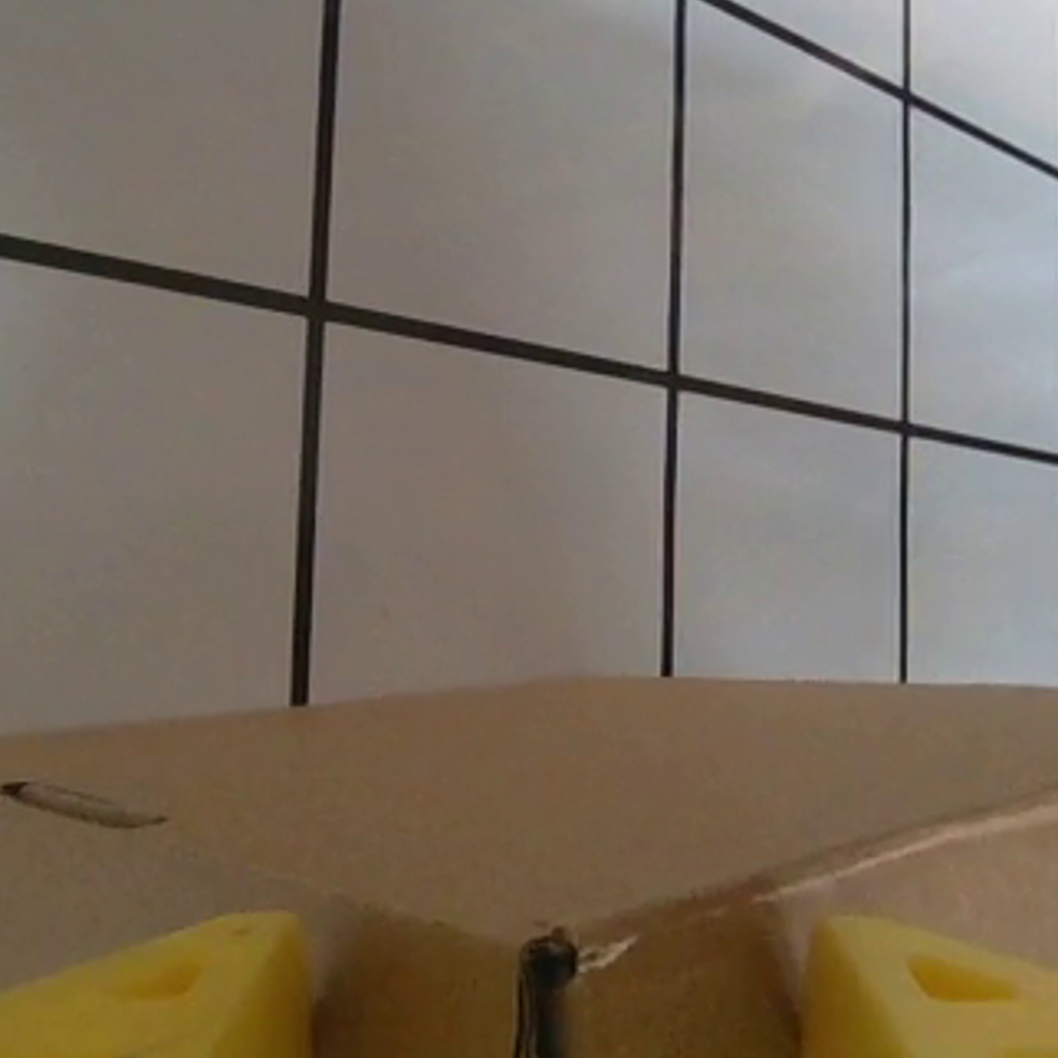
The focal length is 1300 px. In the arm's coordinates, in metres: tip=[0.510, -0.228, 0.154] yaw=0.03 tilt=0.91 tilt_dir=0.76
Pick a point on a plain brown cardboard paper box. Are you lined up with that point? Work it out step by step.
Plain brown cardboard paper box: at (556, 888)
Spot straight below the gripper: (552, 973)
Error right in the image ≈ 0.000 m
Error up in the image ≈ 0.006 m
Image right, in the arm's axes = (cos(yaw), sin(yaw)) = (cos(0.03), sin(0.03)) = (1.000, 0.030)
Image up, in the arm's axes = (-sin(yaw), cos(yaw)) = (-0.030, 1.000)
Move = error right · image right + error up · image up = 0.000 · (1.000, 0.030) + 0.006 · (-0.030, 1.000) = (0.000, 0.006) m
Goal = tip + move = (0.510, -0.228) + (0.000, 0.006) = (0.510, -0.222) m
Length of the move = √(0.000² + 0.006²) = 0.006 m
Lined up (within 0.02 m)? 0.006 < 0.02, so yes
